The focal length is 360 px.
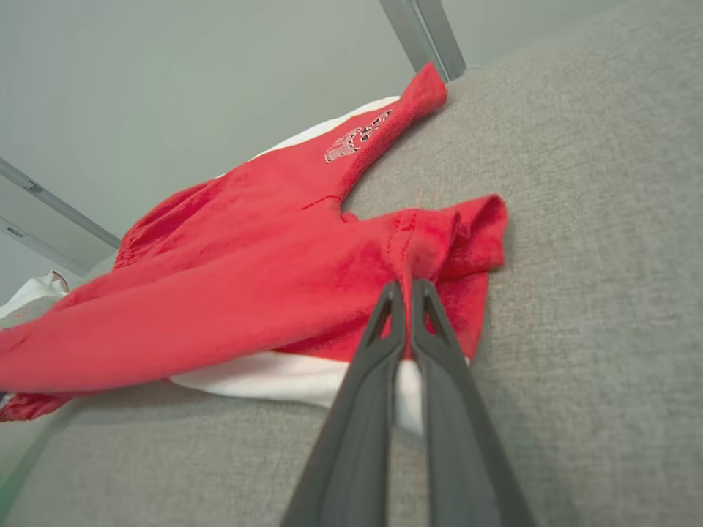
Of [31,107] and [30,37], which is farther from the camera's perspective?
[31,107]

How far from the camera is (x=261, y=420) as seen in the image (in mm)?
140

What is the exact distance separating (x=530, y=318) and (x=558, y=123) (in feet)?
0.307

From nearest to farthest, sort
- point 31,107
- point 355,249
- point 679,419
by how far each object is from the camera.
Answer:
point 679,419 → point 355,249 → point 31,107

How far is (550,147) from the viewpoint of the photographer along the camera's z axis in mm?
136

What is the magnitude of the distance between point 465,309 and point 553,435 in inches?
1.62

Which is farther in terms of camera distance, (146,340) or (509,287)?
(146,340)

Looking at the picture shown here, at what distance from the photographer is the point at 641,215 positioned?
98 millimetres

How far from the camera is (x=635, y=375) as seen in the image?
0.252 feet

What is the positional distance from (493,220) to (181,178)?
775 mm

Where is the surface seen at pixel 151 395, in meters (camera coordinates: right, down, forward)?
(-0.103, 0.069, 0.199)

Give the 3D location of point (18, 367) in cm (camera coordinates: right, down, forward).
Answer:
(-17.4, 5.5, 20.2)

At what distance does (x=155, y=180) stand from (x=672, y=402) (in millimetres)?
885

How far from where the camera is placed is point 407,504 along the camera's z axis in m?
0.092

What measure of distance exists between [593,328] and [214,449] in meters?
0.143

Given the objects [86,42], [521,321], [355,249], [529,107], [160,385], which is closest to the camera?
[521,321]

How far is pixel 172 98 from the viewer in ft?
2.025

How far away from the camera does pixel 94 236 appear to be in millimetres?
993

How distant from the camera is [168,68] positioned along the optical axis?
573 millimetres

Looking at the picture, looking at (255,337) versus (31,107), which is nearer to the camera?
(255,337)

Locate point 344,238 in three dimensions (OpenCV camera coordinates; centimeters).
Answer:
(-0.2, -0.9, 14.0)

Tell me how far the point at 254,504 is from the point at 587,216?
0.466 feet

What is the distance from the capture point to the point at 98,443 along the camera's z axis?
0.203 metres
